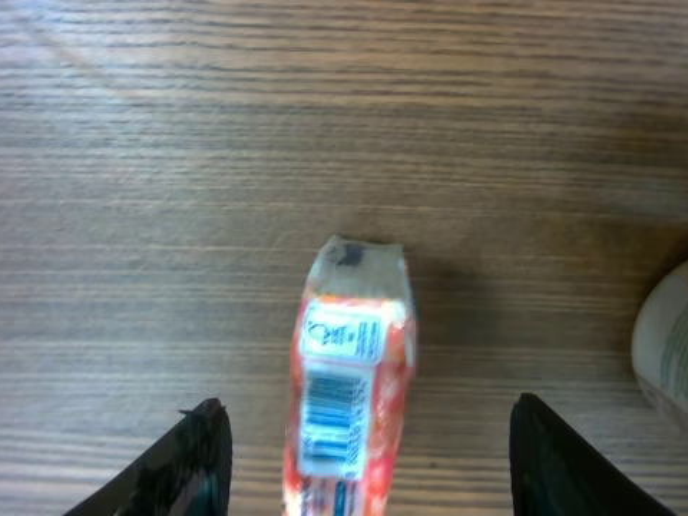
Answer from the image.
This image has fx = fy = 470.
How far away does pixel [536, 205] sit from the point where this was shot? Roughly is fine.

15 cm, roughly.

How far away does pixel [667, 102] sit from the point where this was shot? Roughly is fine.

13 cm, roughly.

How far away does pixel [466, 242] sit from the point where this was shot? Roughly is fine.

15 cm, roughly.

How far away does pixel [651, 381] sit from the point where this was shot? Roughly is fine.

14 cm, roughly.

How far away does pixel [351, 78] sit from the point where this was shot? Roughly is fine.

14 cm, roughly.

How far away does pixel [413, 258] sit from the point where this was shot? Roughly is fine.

15 cm, roughly.

